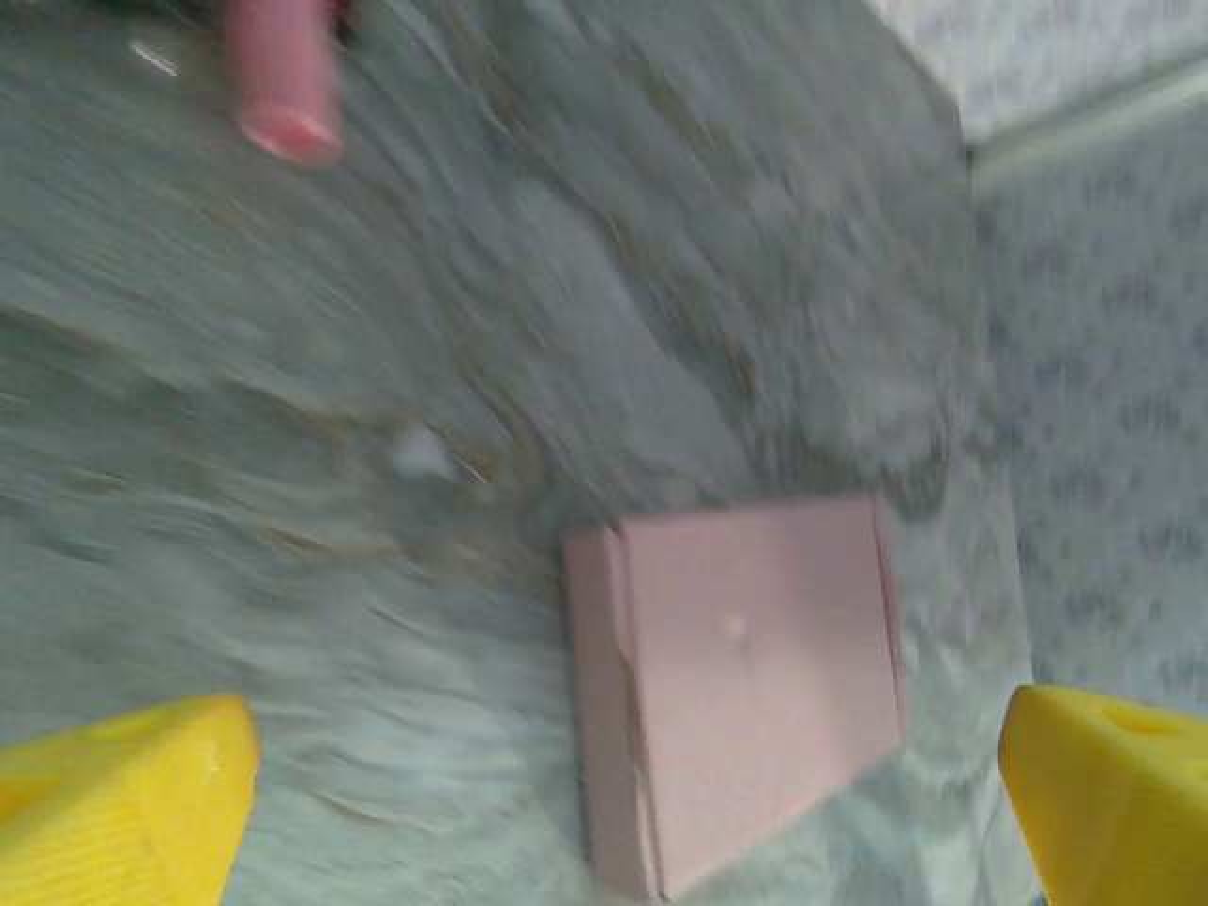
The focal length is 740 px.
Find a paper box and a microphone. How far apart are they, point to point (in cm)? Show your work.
Paper box: at (746, 680), depth ≈ 30.3 cm
Microphone: at (284, 76), depth ≈ 20.3 cm
Difference in the image plane ≈ 24.6 cm
Depth difference = 30.3 - 20.3 = 10.0 cm
Straight-line distance = sqrt(difference in the image plane^2 + depth difference^2) = sqrt(24.6^2 + 10.0^2) = 26.6 cm
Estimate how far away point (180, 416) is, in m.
0.203
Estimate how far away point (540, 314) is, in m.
0.301
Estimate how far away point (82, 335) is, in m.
0.189
